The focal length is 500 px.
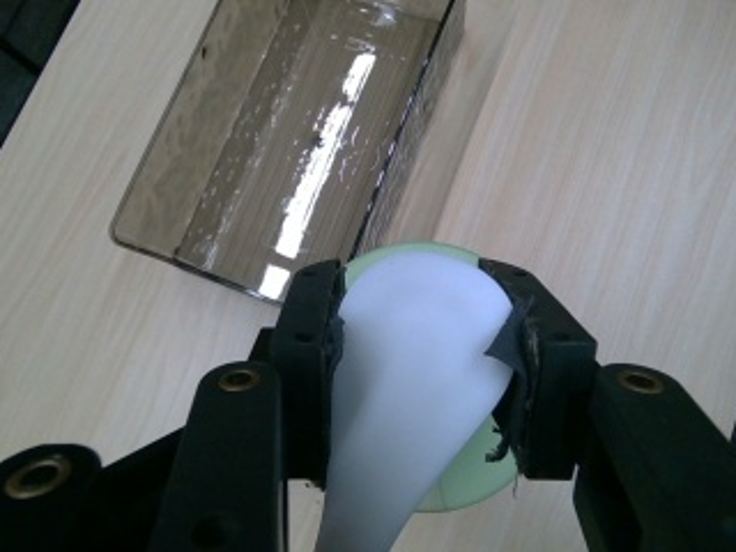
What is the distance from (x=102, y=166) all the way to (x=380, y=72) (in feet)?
0.79

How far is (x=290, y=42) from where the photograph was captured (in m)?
0.41

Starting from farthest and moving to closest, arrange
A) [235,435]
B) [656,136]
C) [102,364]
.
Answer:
[102,364], [656,136], [235,435]

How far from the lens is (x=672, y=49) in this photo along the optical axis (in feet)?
1.20

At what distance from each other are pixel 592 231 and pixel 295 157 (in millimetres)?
225

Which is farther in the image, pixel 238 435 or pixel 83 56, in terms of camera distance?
pixel 83 56

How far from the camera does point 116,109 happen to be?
42.1cm

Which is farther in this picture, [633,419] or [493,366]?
[493,366]

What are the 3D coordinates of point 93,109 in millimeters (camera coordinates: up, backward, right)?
(143, -424, -236)

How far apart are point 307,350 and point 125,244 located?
0.28 meters

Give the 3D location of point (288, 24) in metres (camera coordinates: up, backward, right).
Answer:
(0.208, -0.410, -0.065)

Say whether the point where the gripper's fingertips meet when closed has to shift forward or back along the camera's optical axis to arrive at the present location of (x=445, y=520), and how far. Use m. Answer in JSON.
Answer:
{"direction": "forward", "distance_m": 0.210}

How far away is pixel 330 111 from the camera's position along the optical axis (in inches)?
15.43

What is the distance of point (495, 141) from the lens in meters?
0.37

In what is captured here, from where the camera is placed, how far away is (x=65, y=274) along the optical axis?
398mm

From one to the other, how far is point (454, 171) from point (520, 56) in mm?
105

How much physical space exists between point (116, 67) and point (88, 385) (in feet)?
0.88

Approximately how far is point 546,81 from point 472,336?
1.121 feet

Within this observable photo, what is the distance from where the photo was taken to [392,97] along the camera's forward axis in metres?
0.39

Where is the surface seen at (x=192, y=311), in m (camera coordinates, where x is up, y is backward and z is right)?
(-0.027, -0.377, -0.133)

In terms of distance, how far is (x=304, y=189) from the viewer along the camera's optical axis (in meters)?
0.38

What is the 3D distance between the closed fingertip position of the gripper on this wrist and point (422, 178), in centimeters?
27.3

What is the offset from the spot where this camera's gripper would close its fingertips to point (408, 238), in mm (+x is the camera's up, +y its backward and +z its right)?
(35, -251, 20)

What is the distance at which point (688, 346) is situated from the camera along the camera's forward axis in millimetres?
325

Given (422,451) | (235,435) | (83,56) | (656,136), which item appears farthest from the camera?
(83,56)

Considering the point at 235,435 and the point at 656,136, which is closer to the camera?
the point at 235,435

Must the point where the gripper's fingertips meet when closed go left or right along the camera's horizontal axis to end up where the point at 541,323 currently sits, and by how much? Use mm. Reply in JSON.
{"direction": "right", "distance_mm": 20}
